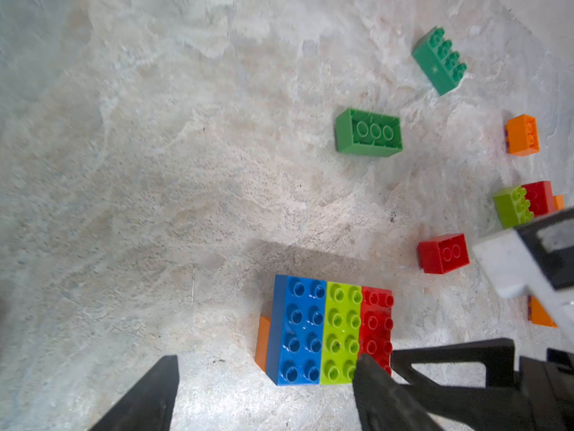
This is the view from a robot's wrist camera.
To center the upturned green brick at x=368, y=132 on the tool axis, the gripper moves 9.3 cm right and 5.9 cm up.
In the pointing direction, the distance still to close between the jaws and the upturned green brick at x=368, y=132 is 16.9 cm.
